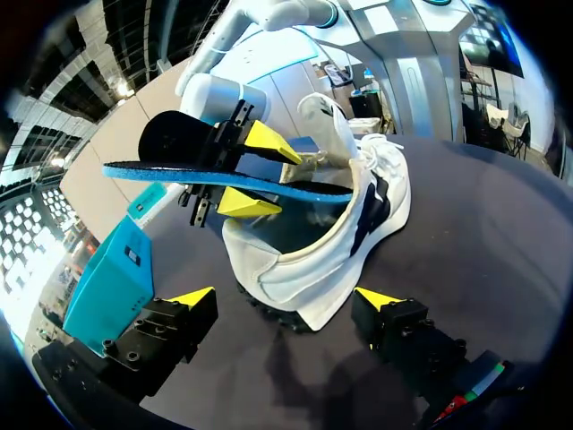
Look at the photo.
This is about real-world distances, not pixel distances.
How long would a straight line from the spot at pixel x=158, y=118 to the spot at pixel x=214, y=270 be? Answer: around 247 mm
More than 200 mm between the camera and the spot at pixel x=166, y=256? Answer: yes
Say the depth of the spot at pixel x=158, y=118. Answer: around 131 mm
Determine the distance from the spot at pixel x=432, y=232 to the spot at pixel x=216, y=151. Answer: around 255 mm
In this picture, how far from the camera is the spot at pixel x=432, y=232? Answer: around 174 mm
